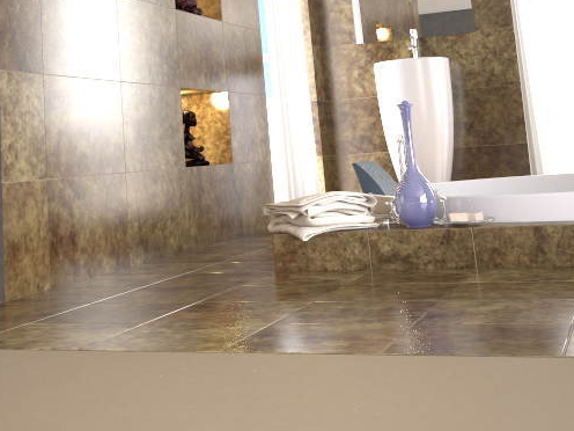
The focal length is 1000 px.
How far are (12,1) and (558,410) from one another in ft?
7.45

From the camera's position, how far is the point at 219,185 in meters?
4.92

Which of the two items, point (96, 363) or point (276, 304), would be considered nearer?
point (96, 363)

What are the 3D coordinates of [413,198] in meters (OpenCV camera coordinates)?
(0.41, -0.06, 3.42)

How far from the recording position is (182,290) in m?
3.23

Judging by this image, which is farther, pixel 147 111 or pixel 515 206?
pixel 147 111

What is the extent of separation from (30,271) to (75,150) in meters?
0.50

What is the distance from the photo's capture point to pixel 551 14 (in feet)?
20.6

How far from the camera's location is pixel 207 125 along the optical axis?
202 inches

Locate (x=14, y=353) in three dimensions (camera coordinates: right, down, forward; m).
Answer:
(-0.60, 0.30, 2.31)

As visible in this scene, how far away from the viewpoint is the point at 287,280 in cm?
331

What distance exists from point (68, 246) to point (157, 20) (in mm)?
1221

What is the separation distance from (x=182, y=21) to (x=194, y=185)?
0.75 metres

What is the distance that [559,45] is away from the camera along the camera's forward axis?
6263 mm

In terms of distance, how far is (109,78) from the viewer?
3.88 m

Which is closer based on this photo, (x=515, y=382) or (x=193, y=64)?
(x=515, y=382)

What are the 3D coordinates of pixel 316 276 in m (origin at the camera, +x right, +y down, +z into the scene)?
(0.09, 0.18, 3.39)

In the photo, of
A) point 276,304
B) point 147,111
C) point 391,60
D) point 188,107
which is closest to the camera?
point 276,304

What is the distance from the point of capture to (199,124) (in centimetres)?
514

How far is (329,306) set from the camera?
8.98ft

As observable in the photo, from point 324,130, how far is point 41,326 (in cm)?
422

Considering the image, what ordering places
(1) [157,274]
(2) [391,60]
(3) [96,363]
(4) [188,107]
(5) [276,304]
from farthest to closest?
(2) [391,60], (4) [188,107], (1) [157,274], (5) [276,304], (3) [96,363]

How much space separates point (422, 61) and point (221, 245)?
6.74 ft
